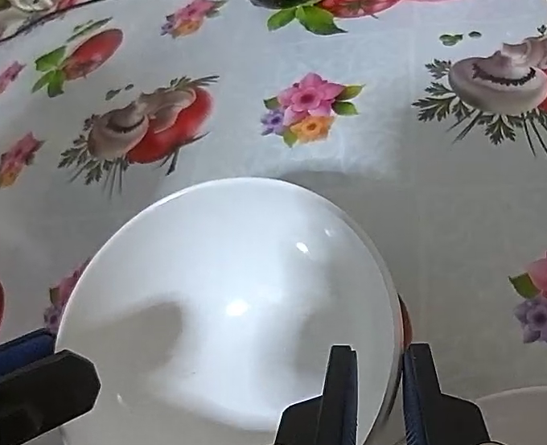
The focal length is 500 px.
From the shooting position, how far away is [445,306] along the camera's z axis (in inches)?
7.35

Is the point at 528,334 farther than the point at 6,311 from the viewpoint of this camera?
No

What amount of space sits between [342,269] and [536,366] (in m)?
0.09

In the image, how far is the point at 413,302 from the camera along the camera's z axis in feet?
0.63

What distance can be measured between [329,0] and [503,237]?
0.743 ft

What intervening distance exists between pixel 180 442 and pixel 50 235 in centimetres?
18.9

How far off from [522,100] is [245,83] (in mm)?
167

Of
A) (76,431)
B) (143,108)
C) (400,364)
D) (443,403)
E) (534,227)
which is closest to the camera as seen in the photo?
(443,403)

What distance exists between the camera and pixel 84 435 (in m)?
0.14

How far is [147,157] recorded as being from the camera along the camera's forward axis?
30.0cm

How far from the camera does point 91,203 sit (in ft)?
0.97

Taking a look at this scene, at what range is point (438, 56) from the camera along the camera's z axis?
10.38 inches

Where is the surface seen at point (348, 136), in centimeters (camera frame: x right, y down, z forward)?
(3.8, -4.5, 25.1)

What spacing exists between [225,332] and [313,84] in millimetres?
164

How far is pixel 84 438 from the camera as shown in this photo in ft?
0.45

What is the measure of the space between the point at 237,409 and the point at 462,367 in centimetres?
8.6

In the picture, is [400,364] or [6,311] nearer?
[400,364]

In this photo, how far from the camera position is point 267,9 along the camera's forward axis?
1.151 feet

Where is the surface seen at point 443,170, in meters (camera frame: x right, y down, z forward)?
(0.079, -0.024, 0.221)

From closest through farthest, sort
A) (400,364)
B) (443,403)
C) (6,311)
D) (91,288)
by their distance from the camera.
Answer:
(443,403)
(400,364)
(91,288)
(6,311)

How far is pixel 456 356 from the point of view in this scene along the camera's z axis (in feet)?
0.57

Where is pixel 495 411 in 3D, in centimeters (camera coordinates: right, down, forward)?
(5.3, 4.7, 10.7)

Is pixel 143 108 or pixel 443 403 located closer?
pixel 443 403
